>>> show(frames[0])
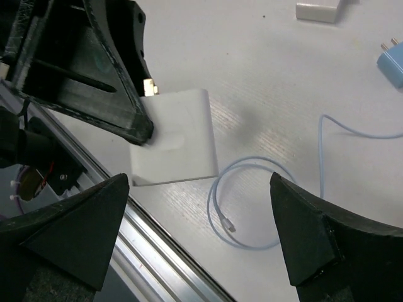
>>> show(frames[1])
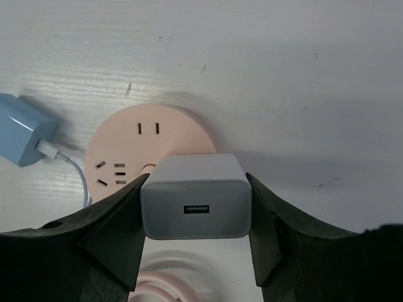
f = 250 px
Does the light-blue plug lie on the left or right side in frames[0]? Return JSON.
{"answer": "right"}
